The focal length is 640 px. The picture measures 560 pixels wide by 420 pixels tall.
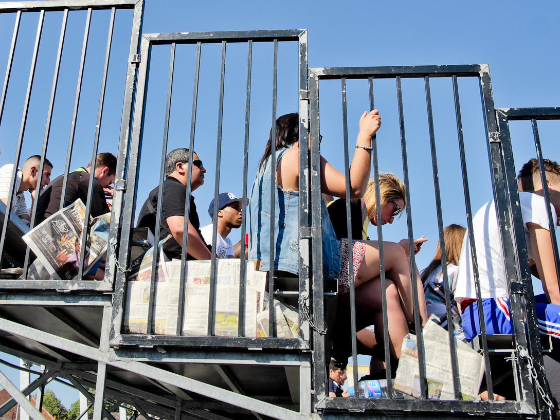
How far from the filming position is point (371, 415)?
273 centimetres

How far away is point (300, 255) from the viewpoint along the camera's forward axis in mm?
2873

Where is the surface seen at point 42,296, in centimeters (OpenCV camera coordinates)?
(-112, 41, 293)

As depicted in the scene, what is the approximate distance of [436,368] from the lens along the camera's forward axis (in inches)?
113

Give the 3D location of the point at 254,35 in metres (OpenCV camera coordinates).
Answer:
(-0.13, -0.90, 3.28)

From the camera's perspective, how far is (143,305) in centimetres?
289

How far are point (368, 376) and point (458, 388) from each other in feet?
4.00

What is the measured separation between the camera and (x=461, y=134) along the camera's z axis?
3180mm

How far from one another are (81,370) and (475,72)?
3.52 meters

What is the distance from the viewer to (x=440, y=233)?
3014mm

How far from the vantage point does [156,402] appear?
19.3 feet

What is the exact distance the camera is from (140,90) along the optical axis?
319 centimetres

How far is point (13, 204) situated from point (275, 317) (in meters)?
3.38

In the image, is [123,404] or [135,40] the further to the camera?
[123,404]

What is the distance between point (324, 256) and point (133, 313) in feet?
3.06

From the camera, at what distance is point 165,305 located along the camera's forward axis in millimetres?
2905

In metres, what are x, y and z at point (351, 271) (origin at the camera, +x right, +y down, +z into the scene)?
(0.33, 0.29, 3.05)

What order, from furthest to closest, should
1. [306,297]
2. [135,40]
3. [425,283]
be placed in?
[425,283]
[135,40]
[306,297]

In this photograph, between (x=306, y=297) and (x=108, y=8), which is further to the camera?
(x=108, y=8)

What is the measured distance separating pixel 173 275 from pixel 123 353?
0.43m

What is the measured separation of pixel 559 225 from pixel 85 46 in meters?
2.94

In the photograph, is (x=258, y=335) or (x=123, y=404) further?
(x=123, y=404)

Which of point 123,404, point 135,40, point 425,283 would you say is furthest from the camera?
point 123,404
